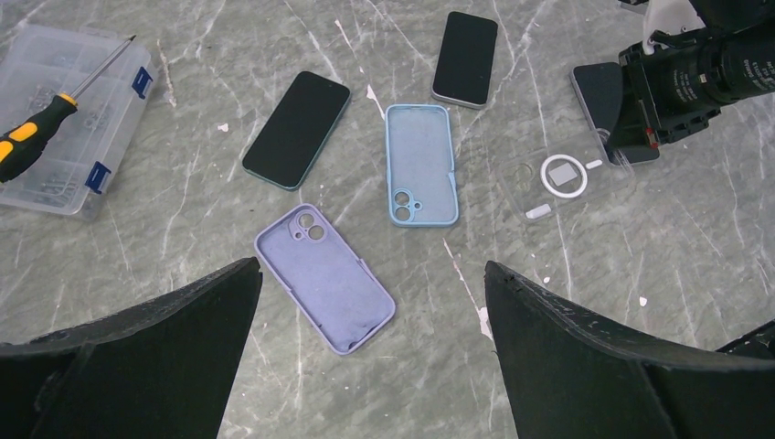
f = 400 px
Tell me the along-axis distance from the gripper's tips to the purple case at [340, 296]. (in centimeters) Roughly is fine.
11 cm from the fingertips.
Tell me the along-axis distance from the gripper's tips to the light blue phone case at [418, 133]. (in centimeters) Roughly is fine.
30 cm from the fingertips.
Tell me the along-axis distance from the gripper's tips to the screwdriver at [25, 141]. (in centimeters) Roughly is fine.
20 cm from the fingertips.
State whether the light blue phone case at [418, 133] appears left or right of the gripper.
Looks like right.
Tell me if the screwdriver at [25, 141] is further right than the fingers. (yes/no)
no
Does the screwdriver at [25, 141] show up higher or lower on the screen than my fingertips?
The screwdriver at [25, 141] is higher in the image.
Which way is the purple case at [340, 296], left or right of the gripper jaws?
It's left for the purple case at [340, 296].
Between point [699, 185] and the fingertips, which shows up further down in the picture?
The fingertips are further down in the picture.
